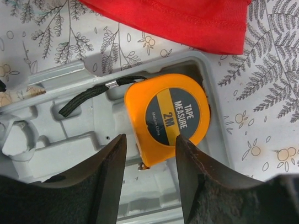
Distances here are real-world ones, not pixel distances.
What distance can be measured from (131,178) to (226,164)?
83mm

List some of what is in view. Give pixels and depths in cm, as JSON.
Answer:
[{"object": "case", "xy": [78, 137], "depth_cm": 17.8}, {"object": "red cloth", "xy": [182, 4], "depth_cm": 15.7}]

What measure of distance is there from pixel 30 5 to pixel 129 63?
92 millimetres

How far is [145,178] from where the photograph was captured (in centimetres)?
18.1

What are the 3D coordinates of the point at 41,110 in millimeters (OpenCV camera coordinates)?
(-89, -1, 178)

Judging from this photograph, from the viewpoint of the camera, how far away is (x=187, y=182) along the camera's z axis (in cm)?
9.4

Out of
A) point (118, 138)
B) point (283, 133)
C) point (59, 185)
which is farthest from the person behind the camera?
point (283, 133)

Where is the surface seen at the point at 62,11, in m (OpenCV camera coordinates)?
(-0.070, -0.080, 0.171)

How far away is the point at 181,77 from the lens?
0.493ft

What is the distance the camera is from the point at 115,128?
17.4cm

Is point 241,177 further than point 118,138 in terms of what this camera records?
No

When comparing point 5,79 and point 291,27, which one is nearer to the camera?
point 291,27

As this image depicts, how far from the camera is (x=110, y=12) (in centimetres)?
15.5

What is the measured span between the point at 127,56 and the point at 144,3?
0.137ft

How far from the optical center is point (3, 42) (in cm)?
17.9

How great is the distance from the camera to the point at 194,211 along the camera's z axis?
8.1 centimetres

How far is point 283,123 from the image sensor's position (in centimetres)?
18.0

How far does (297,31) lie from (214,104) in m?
0.085
